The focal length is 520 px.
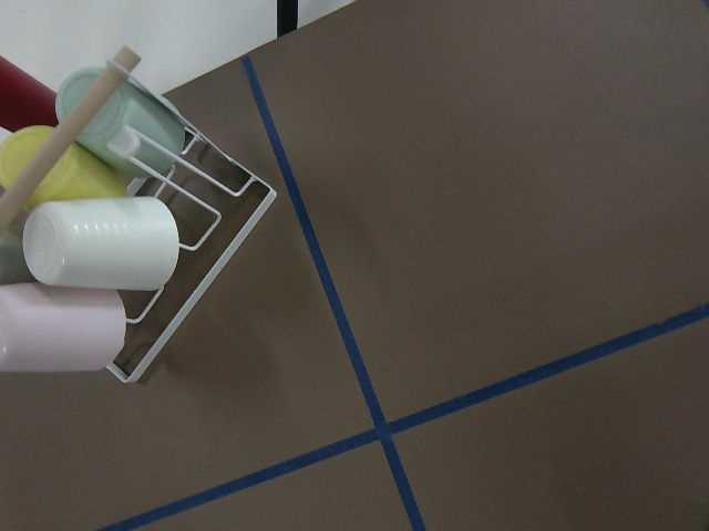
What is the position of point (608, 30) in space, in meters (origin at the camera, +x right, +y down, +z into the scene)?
(0.222, -0.209, 0.450)

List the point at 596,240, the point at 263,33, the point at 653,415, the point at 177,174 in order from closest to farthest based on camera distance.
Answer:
the point at 653,415
the point at 596,240
the point at 177,174
the point at 263,33

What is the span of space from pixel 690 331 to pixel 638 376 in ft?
0.172

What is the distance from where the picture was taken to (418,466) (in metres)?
0.414

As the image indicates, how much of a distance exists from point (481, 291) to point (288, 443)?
0.682ft

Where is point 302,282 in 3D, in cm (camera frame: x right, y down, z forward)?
(-4.7, 1.3, 46.4)

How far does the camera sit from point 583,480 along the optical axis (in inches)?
15.28

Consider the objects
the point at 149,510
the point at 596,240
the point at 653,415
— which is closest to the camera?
the point at 653,415

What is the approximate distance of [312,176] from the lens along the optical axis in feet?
1.582

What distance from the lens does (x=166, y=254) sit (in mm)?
389

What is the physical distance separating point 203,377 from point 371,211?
8.42 inches

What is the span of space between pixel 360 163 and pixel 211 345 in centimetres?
21.6

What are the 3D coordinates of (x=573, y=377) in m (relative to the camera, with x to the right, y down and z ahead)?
(0.171, 0.086, 0.403)

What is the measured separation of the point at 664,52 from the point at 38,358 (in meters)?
0.546

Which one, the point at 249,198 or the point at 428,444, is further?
the point at 249,198

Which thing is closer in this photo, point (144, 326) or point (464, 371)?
point (464, 371)

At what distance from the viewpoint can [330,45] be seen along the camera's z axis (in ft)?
1.657

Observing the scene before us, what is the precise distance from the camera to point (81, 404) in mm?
486

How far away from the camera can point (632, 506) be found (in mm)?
378

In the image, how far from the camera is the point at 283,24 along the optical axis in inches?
22.56

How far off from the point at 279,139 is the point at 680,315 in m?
0.375

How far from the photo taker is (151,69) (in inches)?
26.48

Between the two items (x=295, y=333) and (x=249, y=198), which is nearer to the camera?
(x=295, y=333)
